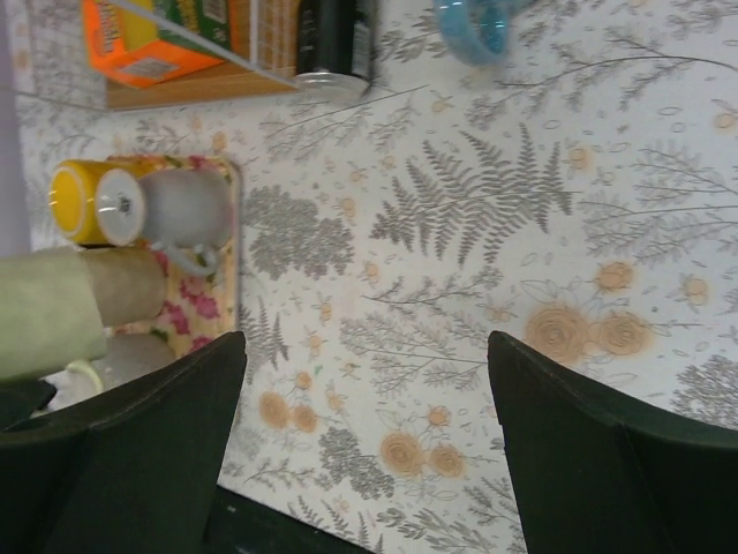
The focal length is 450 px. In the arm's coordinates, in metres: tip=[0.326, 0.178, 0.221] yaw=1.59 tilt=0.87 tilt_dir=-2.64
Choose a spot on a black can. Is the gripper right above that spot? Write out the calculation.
Black can: at (334, 28)
Spot straight below the gripper: (508, 275)
Gap right in the picture: about -0.113 m
Gap up in the picture: about 0.173 m
Picture right, in the arm's axes = (cos(yaw), sin(yaw)) = (cos(1.59), sin(1.59)) = (-0.019, 1.000)
Picture up, in the arm's axes = (-sin(yaw), cos(yaw)) = (-1.000, -0.019)
Move = gap right * picture right + gap up * picture up = -0.113 * (-0.019, 1.000) + 0.173 * (-1.000, -0.019) = (-0.171, -0.116) m
Target = tip + move = (0.326, 0.178) + (-0.171, -0.116) = (0.155, 0.062) m
Length of the move = sqrt((-0.171)^2 + (-0.116)^2) = 0.207 m
Lined up (within 0.02 m)? 0.207 >= 0.02, so no
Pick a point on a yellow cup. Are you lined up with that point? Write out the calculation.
Yellow cup: at (75, 179)
Spot straight below the gripper: (508, 275)
Gap right in the picture: about -0.386 m
Gap up in the picture: about 0.080 m
Picture right, in the arm's axes = (cos(yaw), sin(yaw)) = (cos(1.59), sin(1.59)) = (-0.019, 1.000)
Picture up, in the arm's axes = (-sin(yaw), cos(yaw)) = (-1.000, -0.019)
Move = gap right * picture right + gap up * picture up = -0.386 * (-0.019, 1.000) + 0.080 * (-1.000, -0.019) = (-0.073, -0.388) m
Target = tip + move = (0.326, 0.178) + (-0.073, -0.388) = (0.253, -0.210) m
Length of the move = sqrt((-0.073)^2 + (-0.388)^2) = 0.395 m
Lined up (within 0.02 m)? 0.395 >= 0.02, so no
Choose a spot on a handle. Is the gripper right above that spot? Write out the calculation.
Handle: at (203, 251)
Spot straight below the gripper: (508, 275)
Gap right in the picture: about -0.289 m
Gap up in the picture: about 0.011 m
Picture right, in the arm's axes = (cos(yaw), sin(yaw)) = (cos(1.59), sin(1.59)) = (-0.019, 1.000)
Picture up, in the arm's axes = (-sin(yaw), cos(yaw)) = (-1.000, -0.019)
Move = gap right * picture right + gap up * picture up = -0.289 * (-0.019, 1.000) + 0.011 * (-1.000, -0.019) = (-0.006, -0.289) m
Target = tip + move = (0.326, 0.178) + (-0.006, -0.289) = (0.320, -0.111) m
Length of the move = sqrt((-0.006)^2 + (-0.289)^2) = 0.289 m
Lined up (within 0.02 m)? 0.289 >= 0.02, so no
